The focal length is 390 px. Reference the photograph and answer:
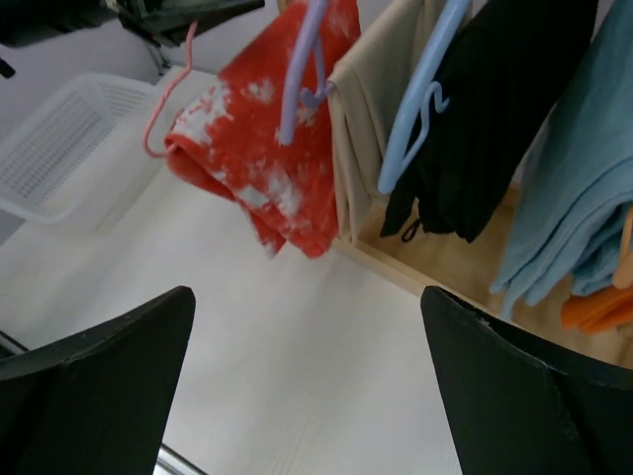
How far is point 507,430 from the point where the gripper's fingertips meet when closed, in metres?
0.082

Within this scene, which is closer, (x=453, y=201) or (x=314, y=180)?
(x=453, y=201)

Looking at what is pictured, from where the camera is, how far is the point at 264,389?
0.562 m

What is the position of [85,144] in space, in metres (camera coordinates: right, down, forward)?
(-0.529, -0.220, 0.880)

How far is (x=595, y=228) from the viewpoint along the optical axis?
27.2 centimetres

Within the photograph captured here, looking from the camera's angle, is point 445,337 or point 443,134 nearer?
point 445,337

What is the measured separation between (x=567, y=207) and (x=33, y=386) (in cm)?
33.0

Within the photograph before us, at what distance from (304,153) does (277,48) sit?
106 mm

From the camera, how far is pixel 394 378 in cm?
54.5

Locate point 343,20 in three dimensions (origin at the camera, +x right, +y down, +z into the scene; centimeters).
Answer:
(2.8, -22.5, 39.3)

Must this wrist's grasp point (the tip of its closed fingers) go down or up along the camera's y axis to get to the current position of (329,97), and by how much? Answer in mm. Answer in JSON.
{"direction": "up", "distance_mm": 137}

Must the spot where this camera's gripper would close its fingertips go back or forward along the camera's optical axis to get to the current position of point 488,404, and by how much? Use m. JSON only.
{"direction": "back", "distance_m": 0.053}

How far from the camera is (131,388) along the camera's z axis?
0.321 feet

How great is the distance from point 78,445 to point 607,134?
12.48 inches

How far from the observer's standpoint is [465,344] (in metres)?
0.110

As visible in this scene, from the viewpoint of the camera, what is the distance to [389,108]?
373 mm

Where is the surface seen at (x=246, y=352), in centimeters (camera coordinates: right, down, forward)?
(-10.7, 17.1, 59.3)

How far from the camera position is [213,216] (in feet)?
2.405

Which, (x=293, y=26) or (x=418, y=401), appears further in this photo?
(x=418, y=401)

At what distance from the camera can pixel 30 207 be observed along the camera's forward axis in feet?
2.580

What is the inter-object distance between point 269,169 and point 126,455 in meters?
0.311

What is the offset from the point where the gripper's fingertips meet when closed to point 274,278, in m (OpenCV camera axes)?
(-0.066, 0.043, 0.501)

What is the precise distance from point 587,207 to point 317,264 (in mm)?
435

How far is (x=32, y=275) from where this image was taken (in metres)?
0.726

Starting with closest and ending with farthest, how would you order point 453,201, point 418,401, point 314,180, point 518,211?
point 453,201, point 314,180, point 518,211, point 418,401

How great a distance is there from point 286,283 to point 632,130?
1.631 ft

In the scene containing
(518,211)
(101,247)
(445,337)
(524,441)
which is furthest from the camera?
(101,247)
